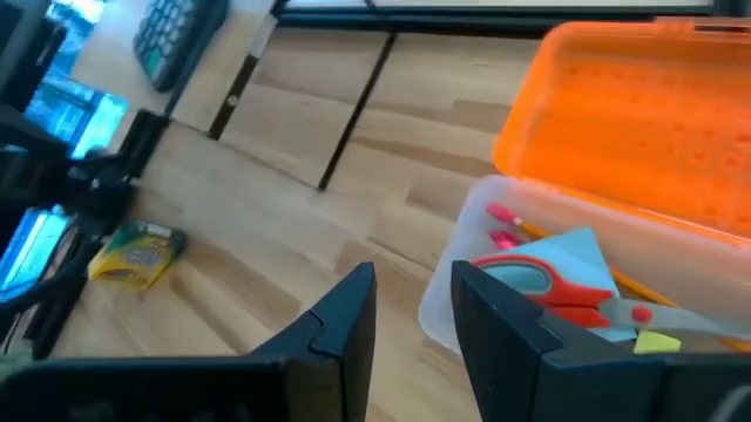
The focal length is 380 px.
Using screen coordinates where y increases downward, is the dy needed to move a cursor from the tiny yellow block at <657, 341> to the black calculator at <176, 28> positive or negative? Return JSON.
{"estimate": "negative"}
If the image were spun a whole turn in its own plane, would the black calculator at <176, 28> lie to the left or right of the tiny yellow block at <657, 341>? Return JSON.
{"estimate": "left"}
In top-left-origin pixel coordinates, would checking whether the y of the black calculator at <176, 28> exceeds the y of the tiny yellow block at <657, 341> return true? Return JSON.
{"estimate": "no"}
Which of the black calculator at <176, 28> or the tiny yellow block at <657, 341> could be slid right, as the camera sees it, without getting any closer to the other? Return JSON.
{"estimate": "the tiny yellow block"}
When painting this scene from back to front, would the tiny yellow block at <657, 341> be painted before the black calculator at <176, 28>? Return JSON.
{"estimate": "no"}
